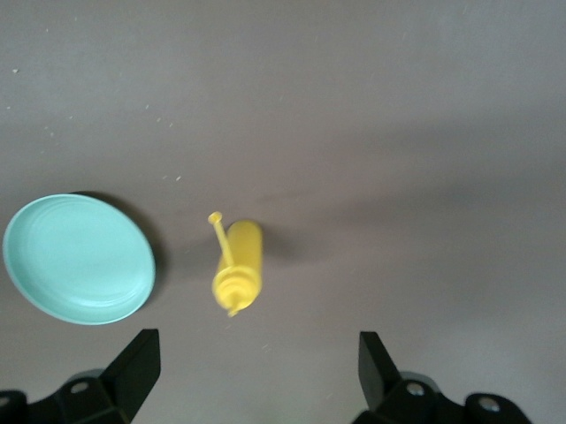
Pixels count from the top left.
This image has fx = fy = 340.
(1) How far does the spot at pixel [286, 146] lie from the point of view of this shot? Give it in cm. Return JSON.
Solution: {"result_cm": 43.9}
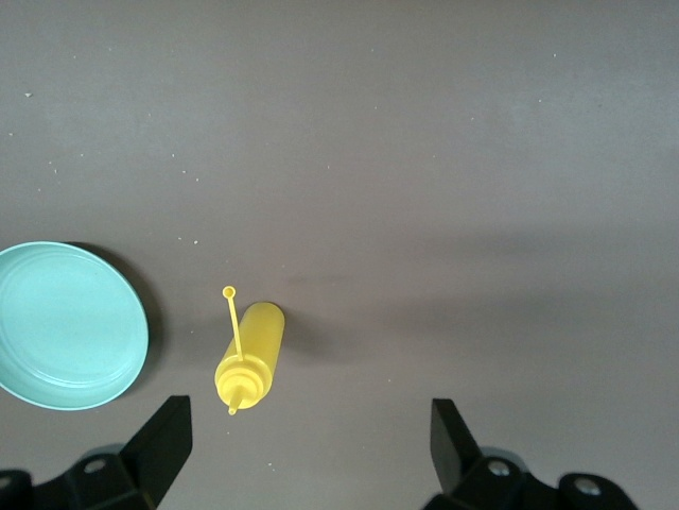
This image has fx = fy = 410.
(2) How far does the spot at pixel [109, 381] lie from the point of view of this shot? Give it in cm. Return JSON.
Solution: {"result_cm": 47.8}
